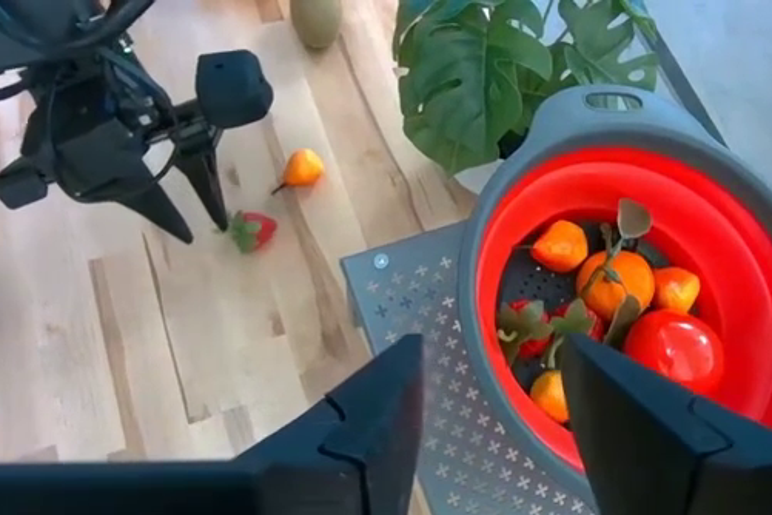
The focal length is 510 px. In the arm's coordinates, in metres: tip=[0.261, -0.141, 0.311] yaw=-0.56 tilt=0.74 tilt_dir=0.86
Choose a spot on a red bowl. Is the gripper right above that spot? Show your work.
Red bowl: pixel (737, 262)
Spot straight below the gripper: (416, 441)
Offset right in the picture ~ 0.176 m
Offset up in the picture ~ 0.092 m
Picture right, in the arm's axes = (cos(yaw), sin(yaw)) = (cos(-0.56), sin(-0.56)) = (0.847, -0.531)
Picture up, in the arm's axes = (-sin(yaw), cos(yaw)) = (0.531, 0.847)
Move = offset right * picture right + offset up * picture up = 0.176 * (0.847, -0.531) + 0.092 * (0.531, 0.847) = (0.198, -0.016) m
New position = tip + move = (0.261, -0.141) + (0.198, -0.016) = (0.459, -0.157) m
Distance to move = sqrt(0.198**2 + (-0.016)**2) = 0.199 m
Lined up (within 0.02 m)? 0.199 >= 0.02, so no
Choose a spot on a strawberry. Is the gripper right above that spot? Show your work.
Strawberry: pixel (255, 232)
Spot straight below the gripper: (416, 441)
Offset right in the picture ~ -0.142 m
Offset up in the picture ~ 0.167 m
Picture right, in the arm's axes = (cos(yaw), sin(yaw)) = (cos(-0.56), sin(-0.56)) = (0.847, -0.531)
Picture up, in the arm's axes = (-sin(yaw), cos(yaw)) = (0.531, 0.847)
Move = offset right * picture right + offset up * picture up = -0.142 * (0.847, -0.531) + 0.167 * (0.531, 0.847) = (-0.032, 0.217) m
New position = tip + move = (0.261, -0.141) + (-0.032, 0.217) = (0.229, 0.076) m
Distance to move = sqrt((-0.032)**2 + 0.217**2) = 0.219 m
Lined up (within 0.02 m)? 0.219 >= 0.02, so no
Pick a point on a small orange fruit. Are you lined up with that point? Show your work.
Small orange fruit: pixel (301, 165)
Spot straight below the gripper: (416, 441)
Offset right in the picture ~ -0.110 m
Offset up in the picture ~ 0.228 m
Picture right, in the arm's axes = (cos(yaw), sin(yaw)) = (cos(-0.56), sin(-0.56)) = (0.847, -0.531)
Picture up, in the arm's axes = (-sin(yaw), cos(yaw)) = (0.531, 0.847)
Move = offset right * picture right + offset up * picture up = -0.110 * (0.847, -0.531) + 0.228 * (0.531, 0.847) = (0.028, 0.252) m
New position = tip + move = (0.261, -0.141) + (0.028, 0.252) = (0.289, 0.111) m
Distance to move = sqrt(0.028**2 + 0.252**2) = 0.254 m
Lined up (within 0.02 m)? 0.254 >= 0.02, so no
